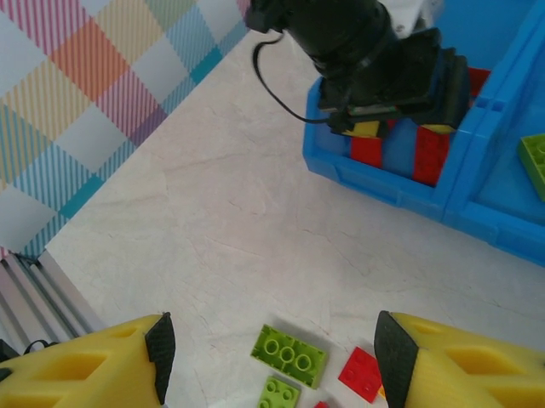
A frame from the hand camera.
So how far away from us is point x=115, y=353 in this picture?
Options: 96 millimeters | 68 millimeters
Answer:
68 millimeters
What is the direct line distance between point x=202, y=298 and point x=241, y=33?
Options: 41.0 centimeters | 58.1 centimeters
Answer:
58.1 centimeters
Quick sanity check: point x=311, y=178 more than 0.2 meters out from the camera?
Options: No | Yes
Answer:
Yes
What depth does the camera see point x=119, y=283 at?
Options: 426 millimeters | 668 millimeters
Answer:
426 millimeters
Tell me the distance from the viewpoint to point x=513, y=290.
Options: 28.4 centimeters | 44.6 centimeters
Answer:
28.4 centimeters
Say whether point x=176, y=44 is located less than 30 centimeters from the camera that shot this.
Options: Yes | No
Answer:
No
